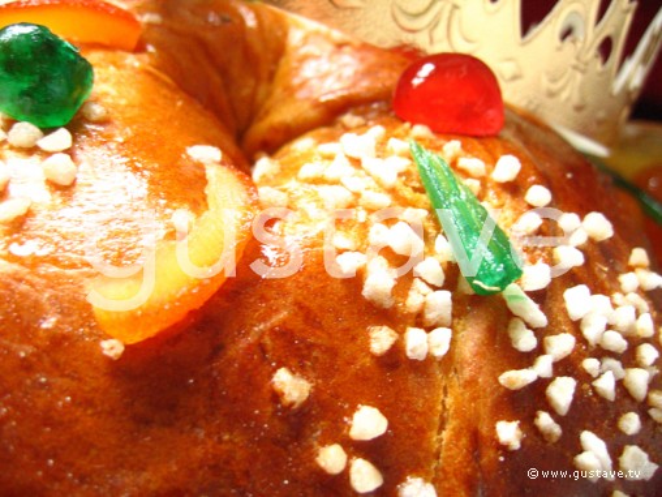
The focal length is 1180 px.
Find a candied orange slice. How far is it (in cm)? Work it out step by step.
Pixel: (180, 265)
Edges: (111, 335), (253, 191)
Size in pixels = sqrt((253 - 111)^2 + (335 - 191)^2) = 202 px
True size: about 3.5 cm
Depth = focal length * true size / size in pixels = 1180 * 3.5 / 202 = 20.4 cm
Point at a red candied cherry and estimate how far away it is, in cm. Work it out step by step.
Pixel: (450, 95)
Edges: (398, 84), (502, 106)
Size in pixels = sqrt((502 - 398)^2 + (106 - 84)^2) = 106 px
True size: about 2.2 cm
Depth = focal length * true size / size in pixels = 1180 * 2.2 / 106 = 24.5 cm
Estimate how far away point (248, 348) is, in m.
0.209
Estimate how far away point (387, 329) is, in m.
0.216
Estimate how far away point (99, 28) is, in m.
0.240
